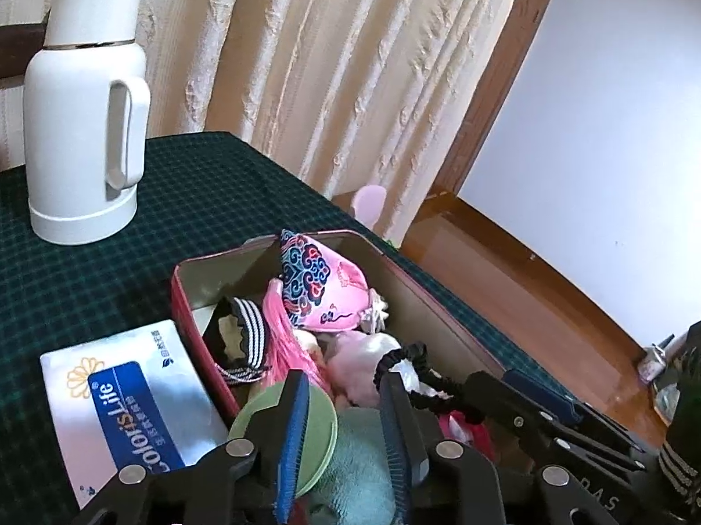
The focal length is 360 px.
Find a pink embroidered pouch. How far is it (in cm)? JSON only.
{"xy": [326, 290], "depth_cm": 25.1}
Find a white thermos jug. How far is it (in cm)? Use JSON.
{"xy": [82, 116], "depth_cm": 20.4}
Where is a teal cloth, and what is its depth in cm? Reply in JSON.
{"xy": [364, 493], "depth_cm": 12.5}
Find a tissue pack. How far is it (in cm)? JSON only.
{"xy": [132, 406], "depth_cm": 14.7}
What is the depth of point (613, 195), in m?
1.855
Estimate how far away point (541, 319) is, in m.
2.064
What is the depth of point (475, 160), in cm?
236.6
